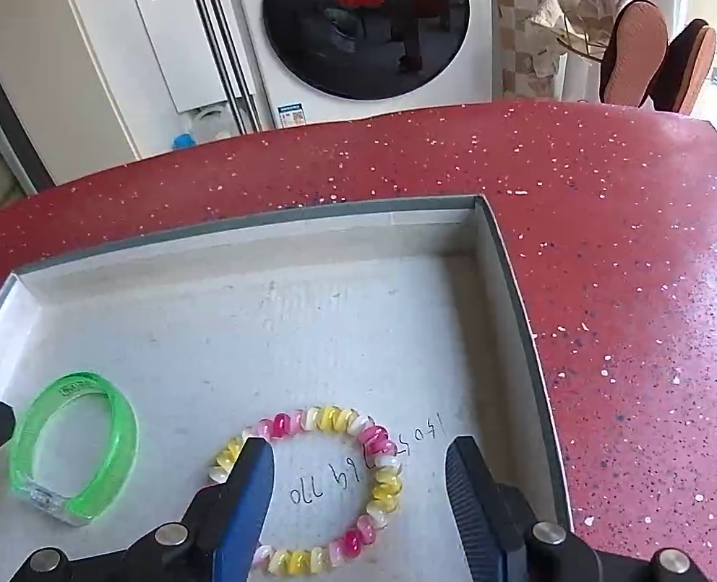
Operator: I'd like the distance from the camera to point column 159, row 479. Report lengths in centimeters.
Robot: Maybe 15.9 cm.
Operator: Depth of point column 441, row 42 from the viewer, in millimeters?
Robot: I'd estimate 990 mm.
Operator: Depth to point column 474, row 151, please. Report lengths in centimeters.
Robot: Somewhere near 29.0 cm.
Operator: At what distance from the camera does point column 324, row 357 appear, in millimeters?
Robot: Close to 189 mm.
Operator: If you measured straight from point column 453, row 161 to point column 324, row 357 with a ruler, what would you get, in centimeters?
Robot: My estimate is 16.9 cm.
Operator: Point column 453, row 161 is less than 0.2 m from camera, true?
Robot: No
